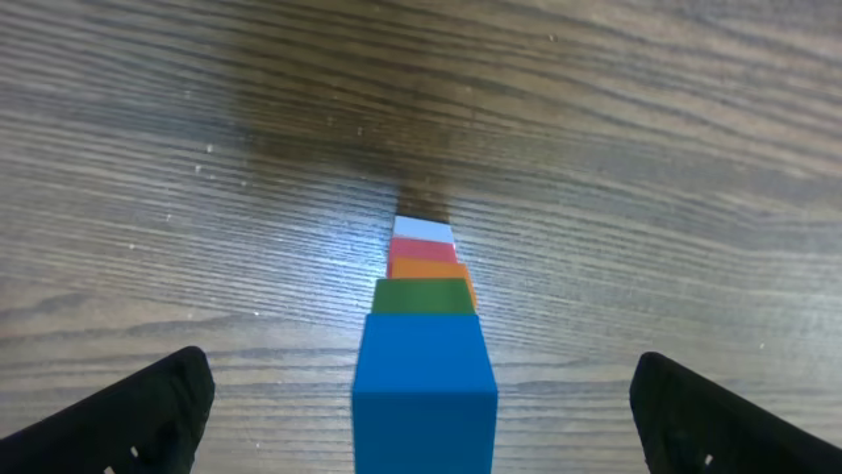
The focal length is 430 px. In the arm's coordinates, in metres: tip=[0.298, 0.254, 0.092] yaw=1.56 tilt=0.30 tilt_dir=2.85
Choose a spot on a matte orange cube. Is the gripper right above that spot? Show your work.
Matte orange cube: at (408, 267)
Where the gripper would land: (423, 369)
Error right in the picture ≈ -0.004 m
Error up in the picture ≈ 0.007 m
Picture right, in the arm's axes = (cos(yaw), sin(yaw)) = (cos(1.56), sin(1.56)) = (0.011, 1.000)
Picture up, in the arm's axes = (-sin(yaw), cos(yaw)) = (-1.000, 0.011)
Move = error right * picture right + error up * picture up = -0.004 * (0.011, 1.000) + 0.007 * (-1.000, 0.011) = (-0.007, -0.004) m
Goal = tip + move = (0.298, 0.254) + (-0.007, -0.004) = (0.291, 0.250) m
Distance to move = sqrt((-0.007)^2 + (-0.004)^2) = 0.008 m
Lined up (within 0.02 m)? 0.008 < 0.02, so yes
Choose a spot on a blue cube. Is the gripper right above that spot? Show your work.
Blue cube: at (425, 387)
Where the gripper would land: (423, 369)
Error right in the picture ≈ 0.001 m
Error up in the picture ≈ 0.004 m
Picture right, in the arm's axes = (cos(yaw), sin(yaw)) = (cos(1.56), sin(1.56)) = (0.011, 1.000)
Picture up, in the arm's axes = (-sin(yaw), cos(yaw)) = (-1.000, 0.011)
Move = error right * picture right + error up * picture up = 0.001 * (0.011, 1.000) + 0.004 * (-1.000, 0.011) = (-0.004, 0.001) m
Goal = tip + move = (0.298, 0.254) + (-0.004, 0.001) = (0.294, 0.255) m
Distance to move = sqrt((-0.004)^2 + 0.001^2) = 0.004 m
Lined up (within 0.02 m)? 0.004 < 0.02, so yes
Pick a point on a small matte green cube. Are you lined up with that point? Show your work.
Small matte green cube: at (404, 296)
Where the gripper would land: (423, 369)
Error right in the picture ≈ -0.004 m
Error up in the picture ≈ 0.007 m
Picture right, in the arm's axes = (cos(yaw), sin(yaw)) = (cos(1.56), sin(1.56)) = (0.011, 1.000)
Picture up, in the arm's axes = (-sin(yaw), cos(yaw)) = (-1.000, 0.011)
Move = error right * picture right + error up * picture up = -0.004 * (0.011, 1.000) + 0.007 * (-1.000, 0.011) = (-0.007, -0.004) m
Goal = tip + move = (0.298, 0.254) + (-0.007, -0.004) = (0.291, 0.250) m
Distance to move = sqrt((-0.007)^2 + (-0.004)^2) = 0.008 m
Lined up (within 0.02 m)? 0.008 < 0.02, so yes
